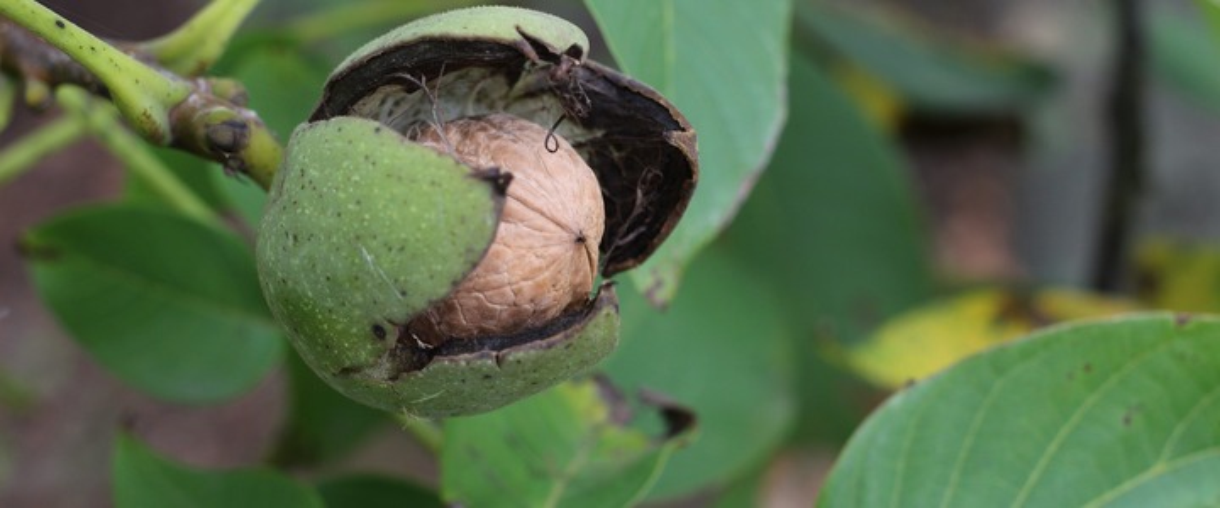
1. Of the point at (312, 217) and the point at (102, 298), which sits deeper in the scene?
the point at (102, 298)
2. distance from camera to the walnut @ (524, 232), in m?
0.309 meters
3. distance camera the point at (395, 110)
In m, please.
0.328 meters
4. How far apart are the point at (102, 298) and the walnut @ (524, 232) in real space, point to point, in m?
0.139 meters
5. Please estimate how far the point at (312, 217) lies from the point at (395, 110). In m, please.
0.033 meters
